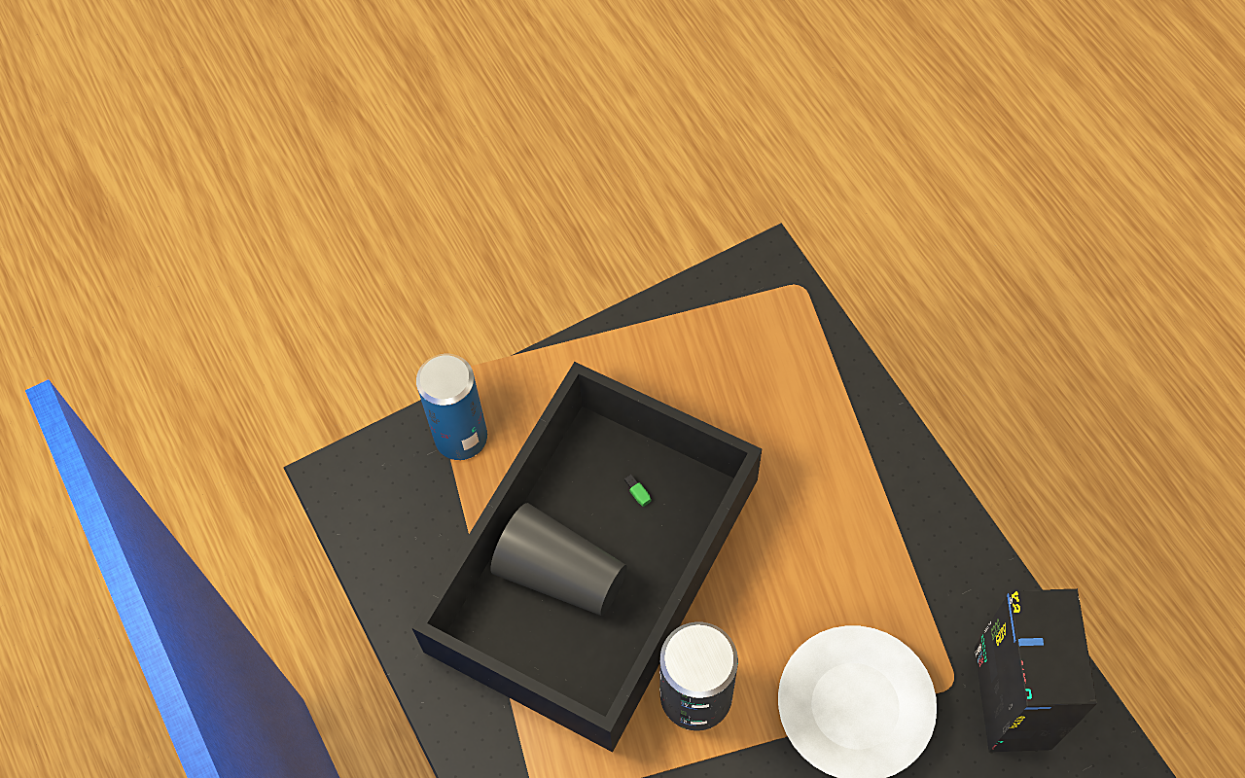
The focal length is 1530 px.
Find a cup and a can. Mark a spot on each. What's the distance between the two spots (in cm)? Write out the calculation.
Cup: at (556, 561), depth ≈ 138.8 cm
Can: at (697, 675), depth ≈ 128.5 cm
Difference across the image ≈ 14.9 cm
Depth difference = 138.8 - 128.5 = 10.3 cm
Total distance = √(difference across the image² + depth difference²) = √(14.9² + 10.3²) = 18.1 cm
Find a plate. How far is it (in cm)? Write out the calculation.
Pixel: (857, 703)
Edge pixels: (778, 701), (936, 701)
Size in pixels = 936 - 778 = 158 px
Physical size ≈ 14.2 cm
Distance = focal length × physical size / size in pixels = 1530 × 14.2 / 158 = 137.5 cm
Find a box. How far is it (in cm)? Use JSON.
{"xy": [1034, 670], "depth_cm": 124.3}
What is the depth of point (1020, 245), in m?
2.400
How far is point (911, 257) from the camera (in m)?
2.395
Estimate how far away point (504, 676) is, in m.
1.336
